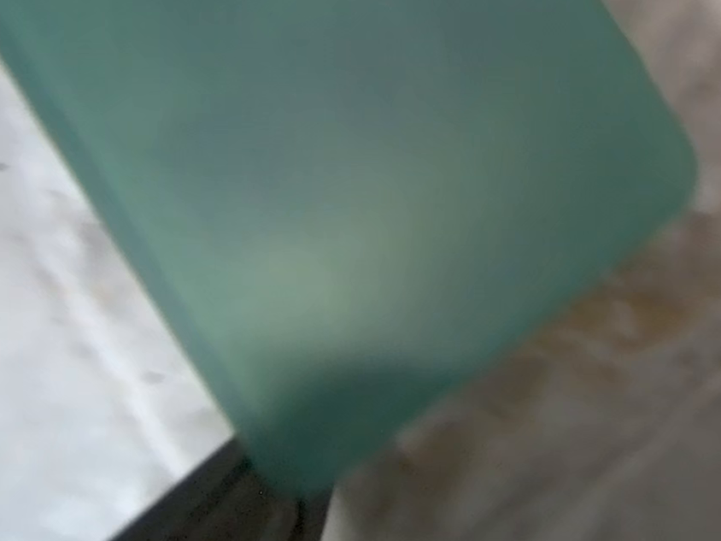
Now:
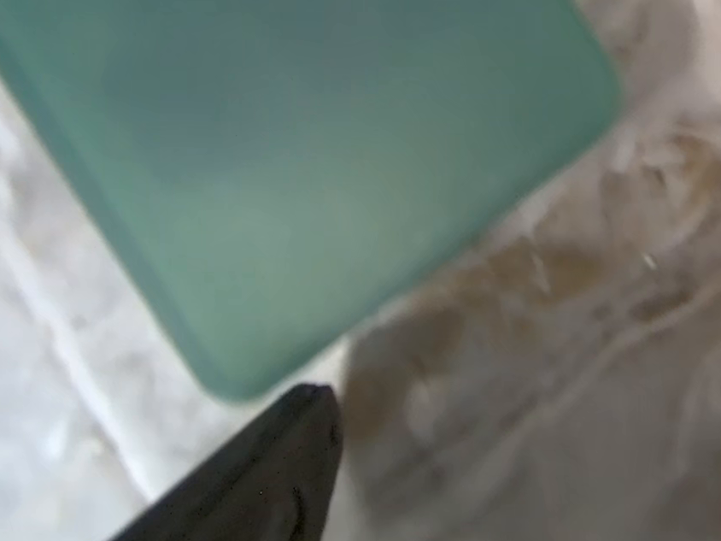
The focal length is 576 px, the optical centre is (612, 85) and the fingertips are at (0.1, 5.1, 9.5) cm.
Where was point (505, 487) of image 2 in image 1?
[592, 539]
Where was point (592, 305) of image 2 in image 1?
[678, 351]
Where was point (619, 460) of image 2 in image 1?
[709, 510]
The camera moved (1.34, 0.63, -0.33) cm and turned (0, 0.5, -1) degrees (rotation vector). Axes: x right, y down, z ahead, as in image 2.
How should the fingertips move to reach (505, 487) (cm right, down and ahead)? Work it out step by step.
Same point in image 1: (592, 539)
Lens distortion: small
Without the rotation = (592, 539) rotated by (0, -0.5, 1) degrees = (579, 539)
Shift in x = 579 - 505 = 74 px
Pixels from centre = 579 - 612 = -33 px
Depth = (focal length · move right - pixels from centre · move ahead) / shift = (576 · 1.34 - (-33) · (-0.33)) / 74 = (771.84 - 10.89) / 74 = 760.95 / 74 = 10.3 cm
Right of the camera ≈ -1.9 cm
Down from the camera ≈ 6.7 cm
Offset = (right, down, depth) - fingertips = (-1.9, 6.7, 10.3) - (0.1, 5.1, 9.5) = (-2.0, 1.6, 0.8) cm
Between the fingers? no
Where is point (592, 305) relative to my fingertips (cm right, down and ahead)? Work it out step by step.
Same point in image 1: (678, 351)
Lens distortion: small
Without the rotation = (678, 351) rotated by (0, -0.5, 1) degrees = (668, 352)
Shift in x = 668 - 592 = 76 px
Pixels from centre = 668 - 612 = 56 px
Depth = (focal length · move right - pixels from centre · move ahead) / shift = (576 · 1.34 - 56 · (-0.33)) / 76 = (771.84 - (-18.48)) / 76 = 790.32 / 76 = 10.4 cm
Right of the camera ≈ -0.4 cm
Down from the camera ≈ 3.7 cm
Offset = (right, down, depth) - fingertips = (-0.4, 3.7, 10.4) - (0.1, 5.1, 9.5) = (-0.5, -1.4, 0.9) cm
Between the fingers? maybe
